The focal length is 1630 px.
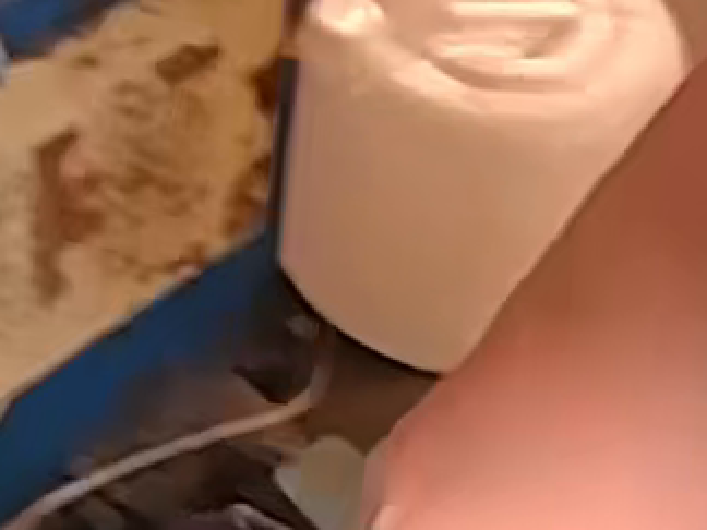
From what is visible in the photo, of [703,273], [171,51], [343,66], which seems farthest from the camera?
[343,66]

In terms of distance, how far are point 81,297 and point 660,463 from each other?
35.21 inches

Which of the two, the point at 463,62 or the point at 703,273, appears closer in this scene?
the point at 703,273

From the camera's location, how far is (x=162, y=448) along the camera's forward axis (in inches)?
53.67

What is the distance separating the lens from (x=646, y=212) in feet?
1.039

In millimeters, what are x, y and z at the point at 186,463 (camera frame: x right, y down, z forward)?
(-139, 165, 1345)

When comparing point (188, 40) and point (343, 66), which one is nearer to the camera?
point (188, 40)

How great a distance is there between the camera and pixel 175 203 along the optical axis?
117.6 centimetres

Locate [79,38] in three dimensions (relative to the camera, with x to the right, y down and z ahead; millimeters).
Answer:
(-166, -138, 980)

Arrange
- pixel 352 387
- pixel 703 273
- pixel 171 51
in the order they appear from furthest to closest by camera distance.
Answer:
pixel 352 387 > pixel 171 51 > pixel 703 273

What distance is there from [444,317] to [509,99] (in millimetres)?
215

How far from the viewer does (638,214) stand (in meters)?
0.319

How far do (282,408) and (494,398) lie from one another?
1.081m

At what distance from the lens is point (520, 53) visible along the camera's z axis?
1367 millimetres

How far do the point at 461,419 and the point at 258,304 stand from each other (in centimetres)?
114.0

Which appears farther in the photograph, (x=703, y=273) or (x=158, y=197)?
(x=158, y=197)

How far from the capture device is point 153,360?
1.414 metres

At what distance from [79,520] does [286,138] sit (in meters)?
0.362

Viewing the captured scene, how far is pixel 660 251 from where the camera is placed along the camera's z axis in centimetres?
31.2

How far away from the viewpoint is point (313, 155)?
52.51 inches

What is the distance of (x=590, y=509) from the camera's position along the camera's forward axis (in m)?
0.303

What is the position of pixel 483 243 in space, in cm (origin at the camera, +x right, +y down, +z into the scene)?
(10.7, -1.8, 138.1)

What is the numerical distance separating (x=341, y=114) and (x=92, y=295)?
26.7 centimetres
